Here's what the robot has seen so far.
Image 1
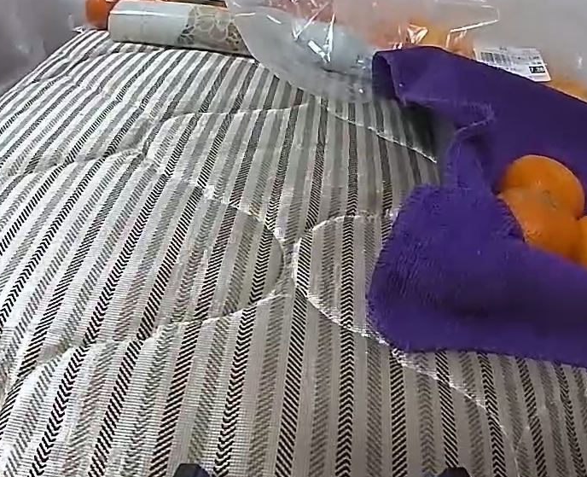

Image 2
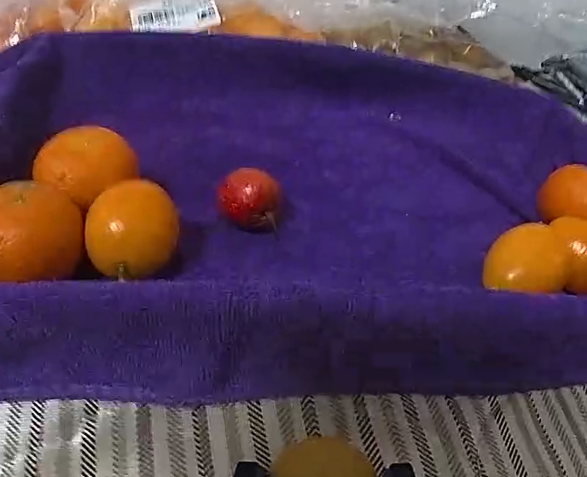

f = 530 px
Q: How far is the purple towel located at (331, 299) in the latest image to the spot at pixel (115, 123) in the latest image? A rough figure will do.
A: 17 cm
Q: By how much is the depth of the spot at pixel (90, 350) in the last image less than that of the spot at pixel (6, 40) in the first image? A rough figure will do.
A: 27 cm
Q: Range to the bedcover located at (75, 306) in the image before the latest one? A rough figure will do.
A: 16 cm
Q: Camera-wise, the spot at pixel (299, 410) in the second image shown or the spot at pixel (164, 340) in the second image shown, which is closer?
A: the spot at pixel (164, 340) in the second image shown
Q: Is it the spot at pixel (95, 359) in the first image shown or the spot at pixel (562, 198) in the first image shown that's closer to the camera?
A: the spot at pixel (95, 359) in the first image shown
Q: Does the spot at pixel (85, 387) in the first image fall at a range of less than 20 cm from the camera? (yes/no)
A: yes
